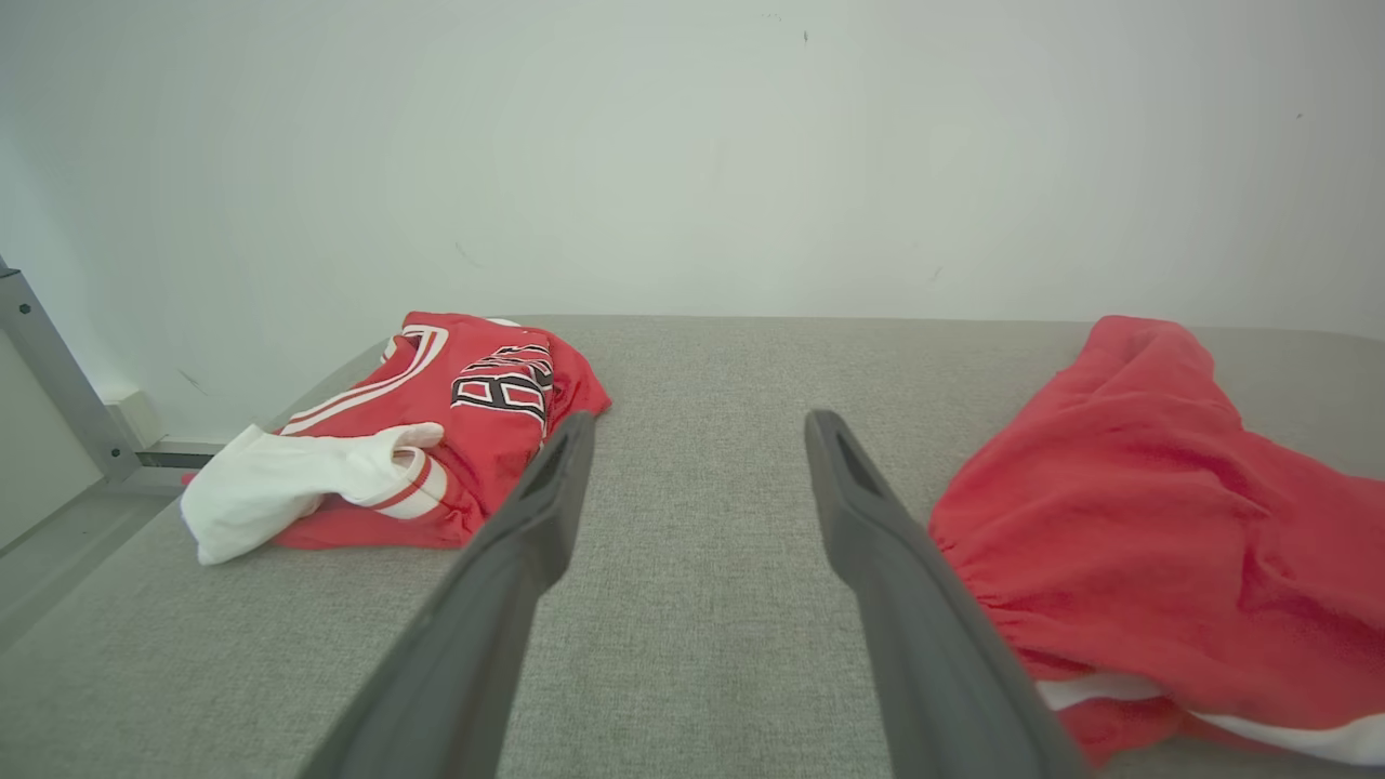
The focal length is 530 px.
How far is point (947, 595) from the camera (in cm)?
6.7
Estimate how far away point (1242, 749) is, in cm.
17.7
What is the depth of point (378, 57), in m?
0.567
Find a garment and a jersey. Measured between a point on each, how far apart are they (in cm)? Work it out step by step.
Garment: pixel (401, 458), depth ≈ 23.8 cm
Jersey: pixel (483, 377), depth ≈ 29.3 cm
Offset across the image ≈ 4.4 cm
Depth offset = 29.3 − 23.8 = 5.5 cm
Straight-line distance = √(offset across the image² + depth offset²) = √(4.4² + 5.5²) = 7.0 cm
